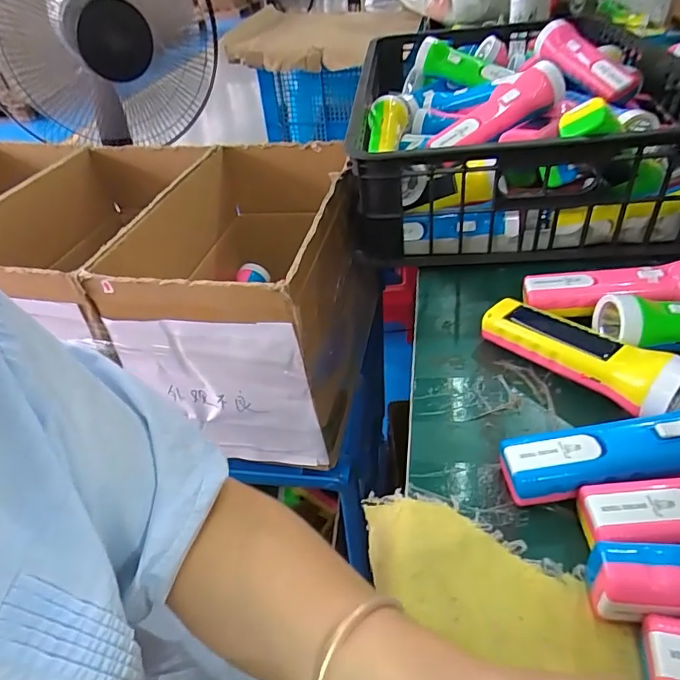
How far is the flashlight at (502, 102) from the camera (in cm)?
57.5
